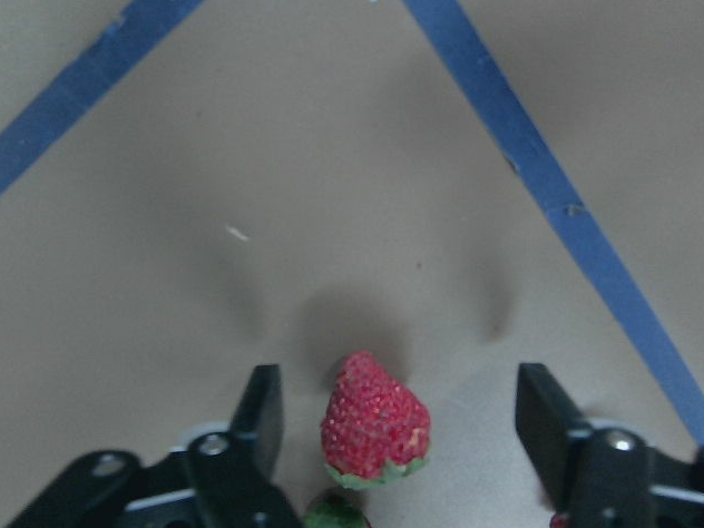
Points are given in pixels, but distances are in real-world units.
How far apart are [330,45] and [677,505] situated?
118 millimetres

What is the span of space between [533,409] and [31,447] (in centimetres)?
15.8

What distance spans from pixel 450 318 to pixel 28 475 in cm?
15.1

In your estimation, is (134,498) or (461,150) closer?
(134,498)

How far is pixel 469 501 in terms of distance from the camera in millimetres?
182

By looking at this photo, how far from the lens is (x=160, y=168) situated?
0.435ft

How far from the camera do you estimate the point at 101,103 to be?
126mm

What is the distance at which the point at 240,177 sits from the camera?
0.438 feet

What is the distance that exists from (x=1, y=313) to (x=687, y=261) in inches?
7.68

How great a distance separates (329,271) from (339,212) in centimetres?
1.7

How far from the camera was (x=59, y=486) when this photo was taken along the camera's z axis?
9.6 cm

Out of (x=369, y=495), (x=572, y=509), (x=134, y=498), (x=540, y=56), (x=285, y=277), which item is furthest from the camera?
(x=369, y=495)

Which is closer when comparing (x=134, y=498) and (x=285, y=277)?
(x=134, y=498)

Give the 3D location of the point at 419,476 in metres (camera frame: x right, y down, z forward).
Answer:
(0.023, 0.072, 0.177)

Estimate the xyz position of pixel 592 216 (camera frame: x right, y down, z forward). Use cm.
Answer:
(6.4, -1.3, 13.8)

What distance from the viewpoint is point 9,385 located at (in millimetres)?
162

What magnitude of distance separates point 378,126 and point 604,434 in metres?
0.087

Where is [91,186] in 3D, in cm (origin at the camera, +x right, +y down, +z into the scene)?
(-6.7, -2.0, 13.5)

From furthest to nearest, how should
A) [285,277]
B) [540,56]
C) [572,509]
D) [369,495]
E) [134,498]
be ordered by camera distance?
[369,495]
[285,277]
[540,56]
[134,498]
[572,509]

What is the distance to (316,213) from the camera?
0.138 meters

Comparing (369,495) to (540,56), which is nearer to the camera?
(540,56)

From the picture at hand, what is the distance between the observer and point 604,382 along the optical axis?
0.527 ft

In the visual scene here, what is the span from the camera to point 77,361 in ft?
0.517
